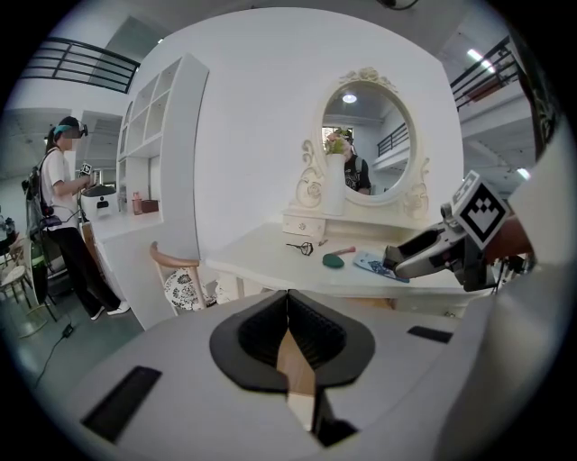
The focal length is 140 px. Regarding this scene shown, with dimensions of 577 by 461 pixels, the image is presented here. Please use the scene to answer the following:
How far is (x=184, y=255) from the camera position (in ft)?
2.568

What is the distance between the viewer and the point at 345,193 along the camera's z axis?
1.863 ft

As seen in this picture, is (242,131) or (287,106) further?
(242,131)

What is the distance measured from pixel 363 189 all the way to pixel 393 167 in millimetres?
193

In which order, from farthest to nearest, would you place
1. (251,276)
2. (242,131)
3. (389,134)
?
(242,131)
(389,134)
(251,276)

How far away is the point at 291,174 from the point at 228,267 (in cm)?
50.4

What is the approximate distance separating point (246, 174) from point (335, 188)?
1.533 ft

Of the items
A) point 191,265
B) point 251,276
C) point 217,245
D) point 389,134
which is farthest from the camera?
point 217,245

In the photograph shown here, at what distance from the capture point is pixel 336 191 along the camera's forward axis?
0.500 m

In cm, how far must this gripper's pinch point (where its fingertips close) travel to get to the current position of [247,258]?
24.8

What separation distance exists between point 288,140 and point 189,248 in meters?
0.930

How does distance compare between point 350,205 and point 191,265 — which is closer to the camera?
point 191,265

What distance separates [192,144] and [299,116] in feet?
2.313

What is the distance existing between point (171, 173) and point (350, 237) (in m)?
1.012

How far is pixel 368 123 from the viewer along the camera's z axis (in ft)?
1.626

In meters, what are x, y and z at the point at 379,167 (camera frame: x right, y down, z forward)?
(0.432, -0.276, 0.535)

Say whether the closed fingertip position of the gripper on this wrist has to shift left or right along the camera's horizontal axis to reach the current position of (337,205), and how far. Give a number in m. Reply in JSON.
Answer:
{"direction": "right", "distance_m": 0.192}

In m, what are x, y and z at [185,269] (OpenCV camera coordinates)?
(-0.629, 0.268, 0.706)

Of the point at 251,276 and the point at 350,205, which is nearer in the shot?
the point at 251,276

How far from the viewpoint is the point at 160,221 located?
2.004 feet

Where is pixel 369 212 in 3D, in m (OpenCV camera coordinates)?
(0.380, -0.063, 0.570)

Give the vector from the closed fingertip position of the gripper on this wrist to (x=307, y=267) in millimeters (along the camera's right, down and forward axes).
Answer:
(41, 44, 200)

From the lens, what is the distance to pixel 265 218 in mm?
714

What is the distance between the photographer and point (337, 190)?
499 mm

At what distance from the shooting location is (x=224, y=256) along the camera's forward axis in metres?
0.334

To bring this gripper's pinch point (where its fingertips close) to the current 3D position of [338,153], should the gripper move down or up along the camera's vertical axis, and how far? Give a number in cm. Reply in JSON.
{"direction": "up", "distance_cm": 33.2}

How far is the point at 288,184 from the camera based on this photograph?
0.640 meters
